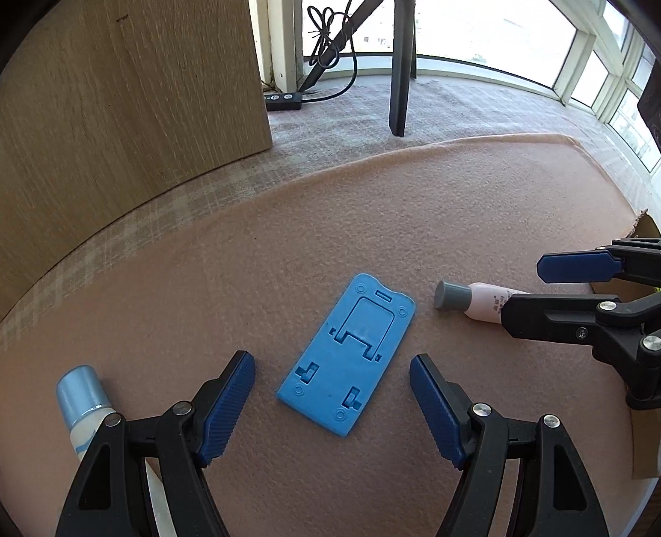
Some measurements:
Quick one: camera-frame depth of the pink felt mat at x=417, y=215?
16.7 centimeters
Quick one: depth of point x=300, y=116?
23.0 centimeters
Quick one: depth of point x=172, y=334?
12.5 centimeters
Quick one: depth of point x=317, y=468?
9.6 centimeters
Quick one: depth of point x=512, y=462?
9.1 centimeters
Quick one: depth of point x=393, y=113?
20.7 centimeters
